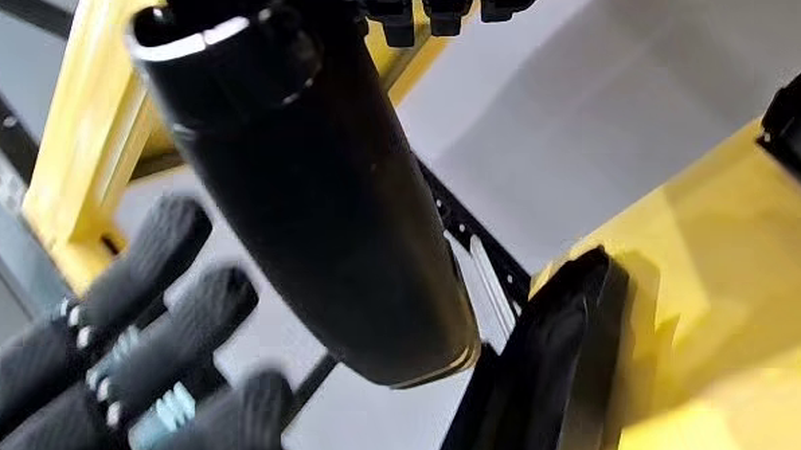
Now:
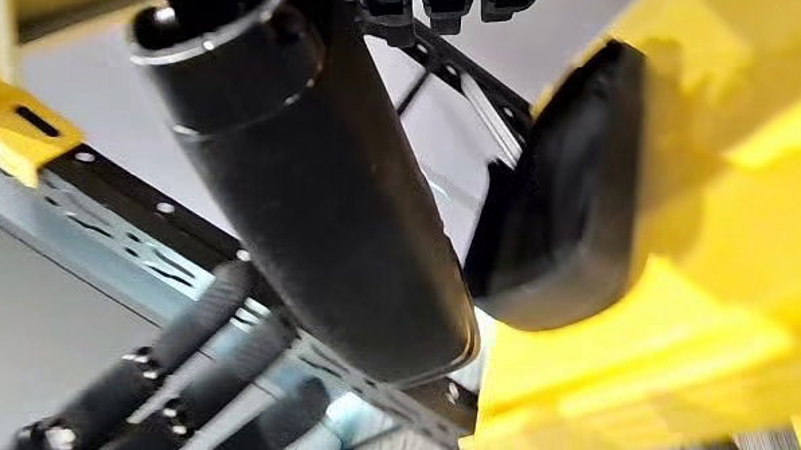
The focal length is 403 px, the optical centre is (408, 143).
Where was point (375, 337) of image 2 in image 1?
on the gripper
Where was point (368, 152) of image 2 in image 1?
on the gripper
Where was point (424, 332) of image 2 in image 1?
on the gripper
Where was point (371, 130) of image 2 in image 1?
on the gripper
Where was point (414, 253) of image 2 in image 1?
on the gripper
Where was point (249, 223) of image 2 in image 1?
on the gripper
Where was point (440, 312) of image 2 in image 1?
on the gripper
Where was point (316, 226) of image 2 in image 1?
on the gripper
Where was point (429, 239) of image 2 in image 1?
on the gripper
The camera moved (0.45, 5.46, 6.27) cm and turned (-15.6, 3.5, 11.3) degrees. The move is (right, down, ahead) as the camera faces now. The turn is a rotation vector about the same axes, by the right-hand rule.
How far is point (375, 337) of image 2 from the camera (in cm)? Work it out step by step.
Match in image 1: it moves with the camera, so can't triangulate
Depth by eye ≈ 7.8 cm
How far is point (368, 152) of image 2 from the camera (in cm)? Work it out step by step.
Match in image 1: it moves with the camera, so can't triangulate
Depth by eye ≈ 5.8 cm
